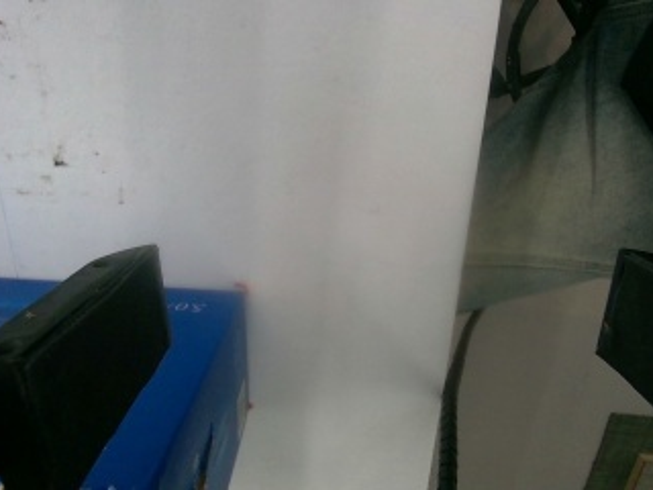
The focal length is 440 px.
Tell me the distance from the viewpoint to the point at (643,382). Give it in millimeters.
81 mm
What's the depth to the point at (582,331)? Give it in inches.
39.7 in
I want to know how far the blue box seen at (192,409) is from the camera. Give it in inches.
7.7 in
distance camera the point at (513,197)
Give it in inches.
15.5 in
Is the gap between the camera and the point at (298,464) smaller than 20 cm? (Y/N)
N
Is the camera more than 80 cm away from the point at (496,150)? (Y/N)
N
